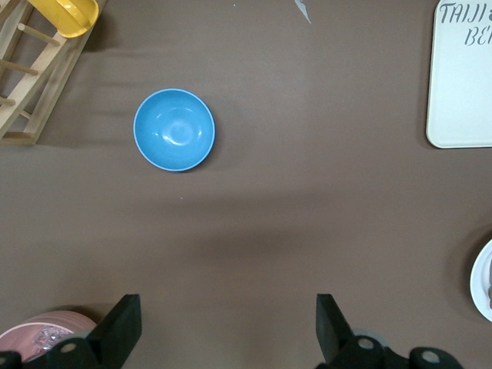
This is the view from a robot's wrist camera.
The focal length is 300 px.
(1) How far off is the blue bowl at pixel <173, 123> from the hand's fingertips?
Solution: 42.8 centimetres
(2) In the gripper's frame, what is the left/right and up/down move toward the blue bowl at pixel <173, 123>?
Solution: left by 12.5 centimetres and up by 14.5 centimetres
